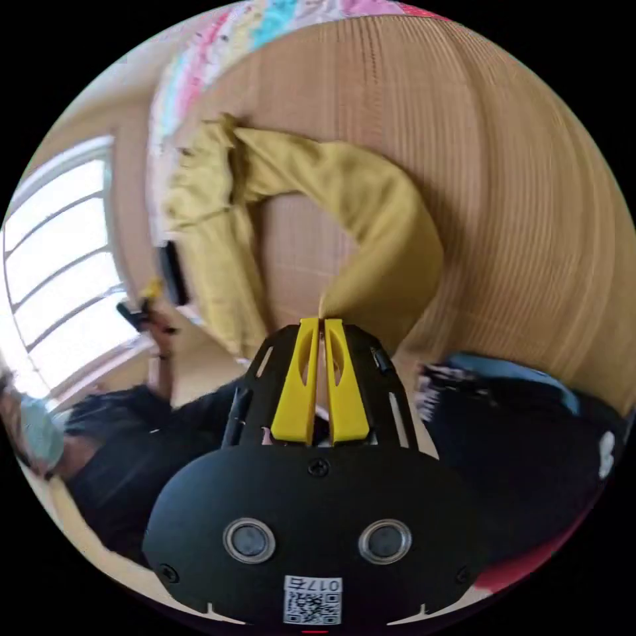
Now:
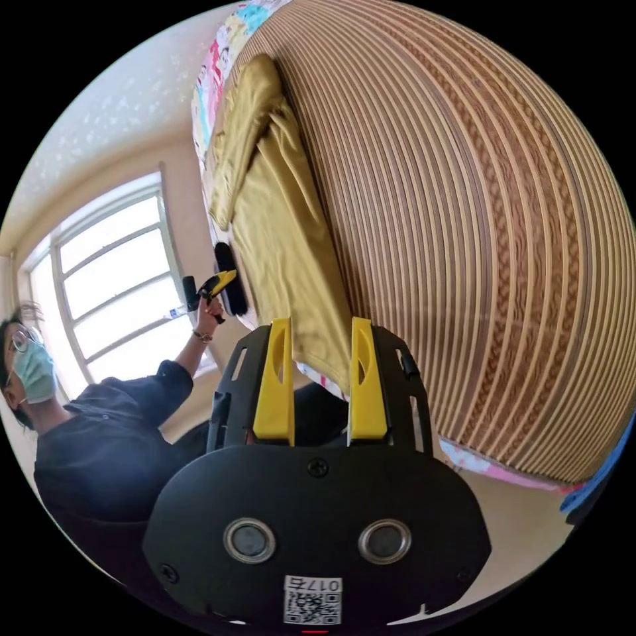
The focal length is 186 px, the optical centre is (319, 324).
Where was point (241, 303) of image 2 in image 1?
[187, 297]
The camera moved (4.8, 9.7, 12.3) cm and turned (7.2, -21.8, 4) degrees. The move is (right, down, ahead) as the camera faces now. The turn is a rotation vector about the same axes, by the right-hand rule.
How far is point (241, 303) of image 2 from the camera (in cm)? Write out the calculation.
In image 1: (187, 297)
Lens distortion: too large to triangulate
Depth by eye ≈ 73.6 cm
